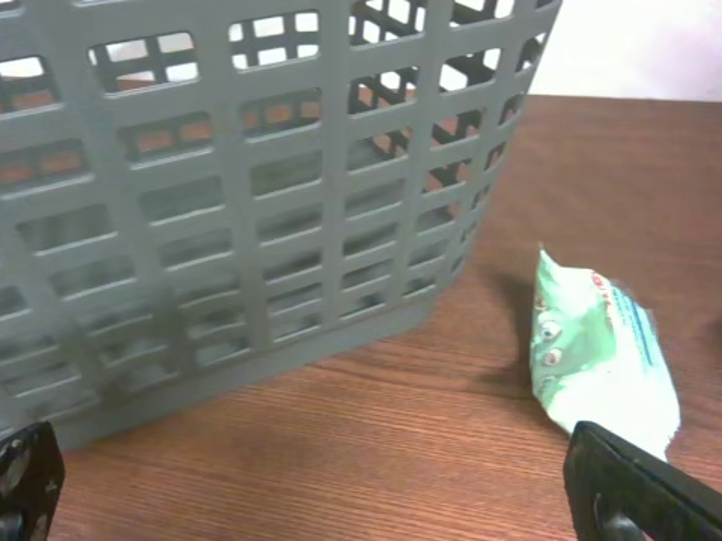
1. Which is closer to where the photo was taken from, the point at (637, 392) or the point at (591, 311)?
the point at (637, 392)
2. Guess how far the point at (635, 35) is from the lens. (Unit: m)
approx. 0.531 meters
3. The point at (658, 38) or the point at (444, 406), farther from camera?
the point at (658, 38)
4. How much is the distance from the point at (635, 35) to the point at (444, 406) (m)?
approx. 0.478 meters
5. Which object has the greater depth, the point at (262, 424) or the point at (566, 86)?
the point at (566, 86)
